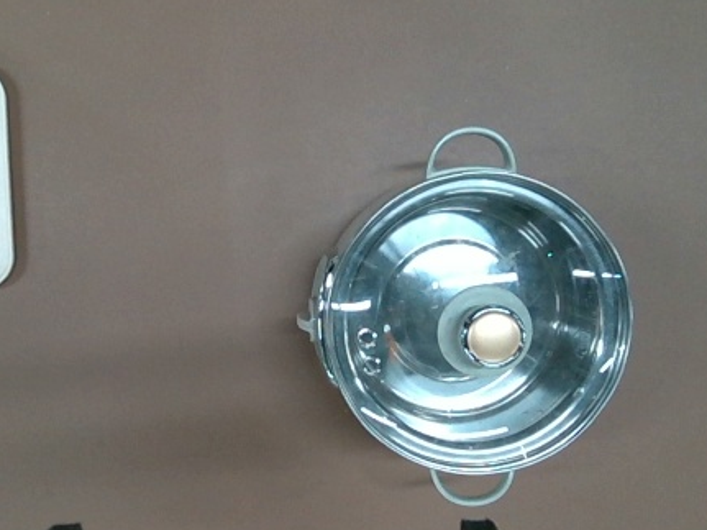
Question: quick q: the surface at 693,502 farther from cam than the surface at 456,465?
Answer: yep

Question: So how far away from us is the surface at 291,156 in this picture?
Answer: 0.623 metres

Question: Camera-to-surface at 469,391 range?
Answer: 0.595 metres

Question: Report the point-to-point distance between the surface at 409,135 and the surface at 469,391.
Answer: 0.251 metres

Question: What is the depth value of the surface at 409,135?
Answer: 0.626 metres

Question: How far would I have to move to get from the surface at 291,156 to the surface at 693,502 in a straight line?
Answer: 0.537 metres

